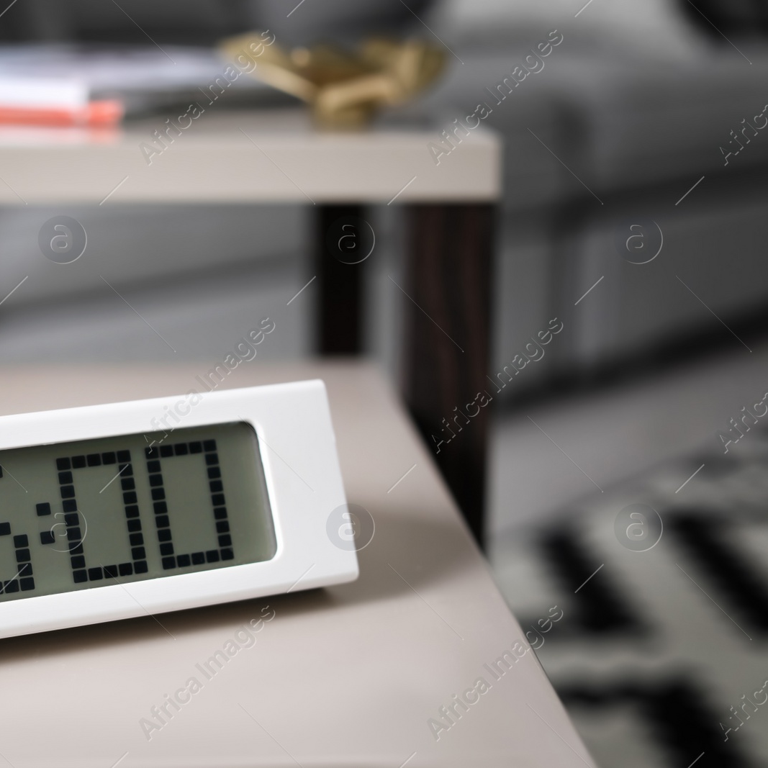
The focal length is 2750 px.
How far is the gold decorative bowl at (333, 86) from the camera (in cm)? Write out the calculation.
Endpoints: (219, 49), (447, 59)
Real size ≈ 9.5 cm
Size in pixels = √((447 - 219)² + (59 - 49)²) = 228 px
Distance from the camera = focal length · real size / size in pixels = 2750 · 9.5 / 228 = 114.6 cm
